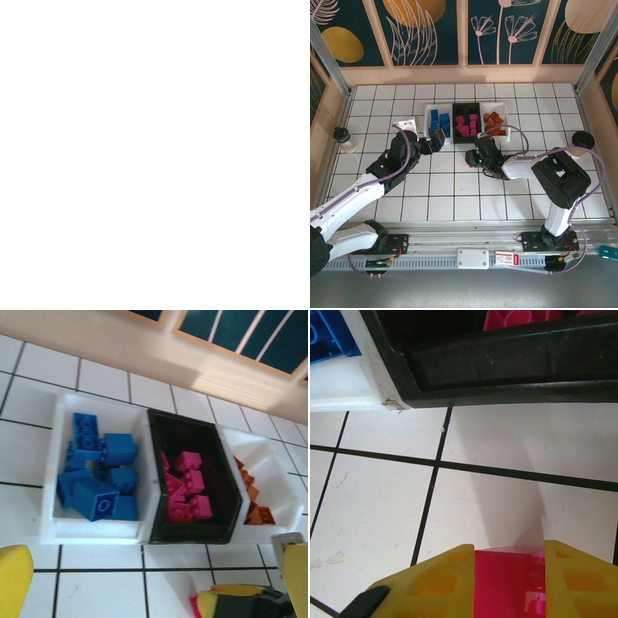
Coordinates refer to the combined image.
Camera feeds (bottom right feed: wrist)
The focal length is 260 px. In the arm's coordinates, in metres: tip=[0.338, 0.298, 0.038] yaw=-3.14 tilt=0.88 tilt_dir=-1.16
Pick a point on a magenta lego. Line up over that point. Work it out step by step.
Magenta lego: at (509, 581)
Going straight down, the gripper lands at: (515, 557)
Offset right in the picture ≈ -0.002 m
Offset up in the picture ≈ -0.008 m
Picture right, in the arm's axes = (cos(yaw), sin(yaw)) = (cos(-3.14), sin(-3.14)) = (-1.000, -0.002)
Picture up, in the arm's axes = (-sin(yaw), cos(yaw)) = (0.002, -1.000)
Move = offset right * picture right + offset up * picture up = -0.002 * (-1.000, -0.002) + (-0.008) * (0.002, -1.000) = (0.002, 0.008) m
Goal = tip + move = (0.338, 0.298) + (0.002, 0.008) = (0.340, 0.306) m
Length of the move = sqrt(0.002^2 + 0.008^2) = 0.008 m
Lined up before the move (within 0.02 m)? 0.008 < 0.02, so yes
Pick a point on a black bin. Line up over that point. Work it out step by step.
Black bin: at (536, 360)
Going straight down, the gripper lands at: (515, 557)
Offset right in the picture ≈ 0.020 m
Offset up in the picture ≈ 0.067 m
Picture right, in the arm's axes = (cos(yaw), sin(yaw)) = (cos(-3.14), sin(-3.14)) = (-1.000, -0.002)
Picture up, in the arm's axes = (-sin(yaw), cos(yaw)) = (0.002, -1.000)
Move = offset right * picture right + offset up * picture up = 0.020 * (-1.000, -0.002) + 0.067 * (0.002, -1.000) = (-0.020, -0.067) m
Goal = tip + move = (0.338, 0.298) + (-0.020, -0.067) = (0.318, 0.231) m
Length of the move = sqrt((-0.020)^2 + (-0.067)^2) = 0.070 m
Lined up before the move (within 0.02 m)? 0.070 >= 0.02, so no
